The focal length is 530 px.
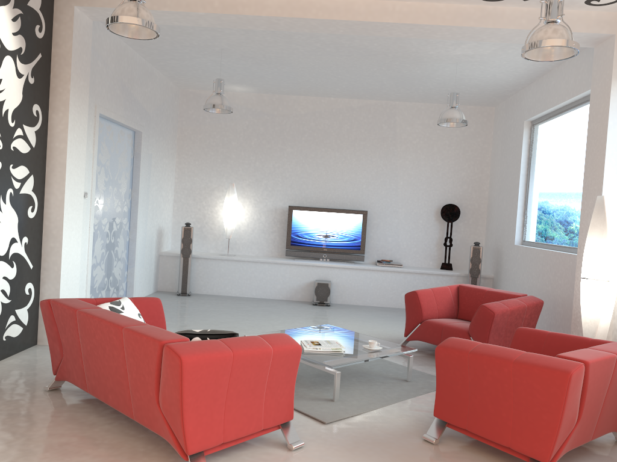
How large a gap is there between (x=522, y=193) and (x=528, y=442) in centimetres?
533

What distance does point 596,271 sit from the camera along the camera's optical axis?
4.58m

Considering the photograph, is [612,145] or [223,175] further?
[223,175]

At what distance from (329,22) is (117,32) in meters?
2.05

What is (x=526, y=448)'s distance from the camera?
310 cm

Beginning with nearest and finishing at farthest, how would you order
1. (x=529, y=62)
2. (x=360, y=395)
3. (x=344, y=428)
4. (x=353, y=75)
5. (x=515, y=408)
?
(x=515, y=408)
(x=344, y=428)
(x=360, y=395)
(x=529, y=62)
(x=353, y=75)

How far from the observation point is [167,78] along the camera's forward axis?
8.68 metres

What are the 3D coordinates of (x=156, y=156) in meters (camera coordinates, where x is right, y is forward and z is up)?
(-2.39, 8.40, 1.18)

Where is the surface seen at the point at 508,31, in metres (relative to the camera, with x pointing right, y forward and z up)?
(1.89, 5.05, 1.89)

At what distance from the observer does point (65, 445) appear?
3.15 metres

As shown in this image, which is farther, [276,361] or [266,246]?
[266,246]

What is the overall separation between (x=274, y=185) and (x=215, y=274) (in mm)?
1872

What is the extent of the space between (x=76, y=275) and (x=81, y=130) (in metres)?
1.49

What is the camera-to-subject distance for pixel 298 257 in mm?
9432

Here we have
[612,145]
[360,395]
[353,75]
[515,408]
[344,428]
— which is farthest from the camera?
[353,75]

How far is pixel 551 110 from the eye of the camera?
273 inches

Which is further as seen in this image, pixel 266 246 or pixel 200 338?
pixel 266 246

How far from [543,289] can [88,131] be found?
5756 mm

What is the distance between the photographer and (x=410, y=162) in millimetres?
9303

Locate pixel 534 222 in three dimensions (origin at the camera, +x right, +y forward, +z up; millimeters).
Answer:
(3148, 7456, 122)

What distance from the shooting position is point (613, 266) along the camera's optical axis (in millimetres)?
4558

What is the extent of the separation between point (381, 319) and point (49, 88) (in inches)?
202

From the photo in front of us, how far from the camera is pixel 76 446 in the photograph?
3142 mm
